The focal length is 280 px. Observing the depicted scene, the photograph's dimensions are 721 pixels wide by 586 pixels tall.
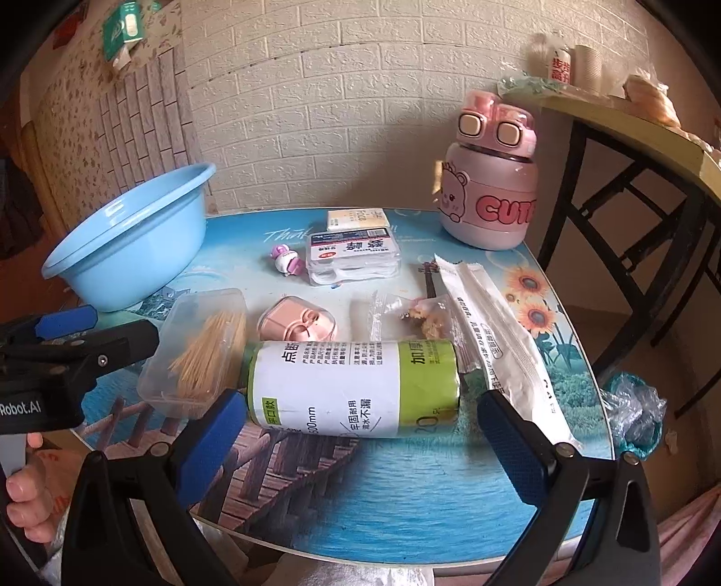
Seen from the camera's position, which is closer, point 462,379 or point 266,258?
point 462,379

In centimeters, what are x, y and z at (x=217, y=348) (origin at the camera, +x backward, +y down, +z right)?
(-16.2, 2.5, -9.4)

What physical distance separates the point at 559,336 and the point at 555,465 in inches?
6.31

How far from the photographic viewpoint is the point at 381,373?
0.11 m

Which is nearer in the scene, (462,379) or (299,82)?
(462,379)

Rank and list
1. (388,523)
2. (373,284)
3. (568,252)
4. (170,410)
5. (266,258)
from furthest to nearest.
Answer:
1. (568,252)
2. (266,258)
3. (373,284)
4. (170,410)
5. (388,523)

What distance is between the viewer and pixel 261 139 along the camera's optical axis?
642 millimetres

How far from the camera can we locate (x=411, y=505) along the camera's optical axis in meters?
0.11

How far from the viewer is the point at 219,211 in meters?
0.84

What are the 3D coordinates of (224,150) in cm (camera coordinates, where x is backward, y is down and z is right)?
(-67.3, -49.3, -42.4)

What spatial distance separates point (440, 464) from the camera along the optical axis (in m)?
0.12

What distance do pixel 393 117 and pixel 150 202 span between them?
0.57 m

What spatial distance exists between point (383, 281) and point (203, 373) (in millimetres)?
156

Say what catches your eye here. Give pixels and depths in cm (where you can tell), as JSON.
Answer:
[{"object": "snack packet", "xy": [415, 310], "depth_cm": 19.8}, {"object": "long white wrapper", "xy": [500, 342], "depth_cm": 16.1}, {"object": "pink case", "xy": [297, 322], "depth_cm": 16.2}, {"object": "small pink toy", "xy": [285, 261], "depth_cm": 23.3}, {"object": "clear toothpick box", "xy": [202, 346]}, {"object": "cluttered folding table", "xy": [630, 127]}]

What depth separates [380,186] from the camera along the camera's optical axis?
70.4 cm

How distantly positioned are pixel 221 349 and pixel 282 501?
10.0cm

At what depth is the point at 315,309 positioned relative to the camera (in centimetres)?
17.0

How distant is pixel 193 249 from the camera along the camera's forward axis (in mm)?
264
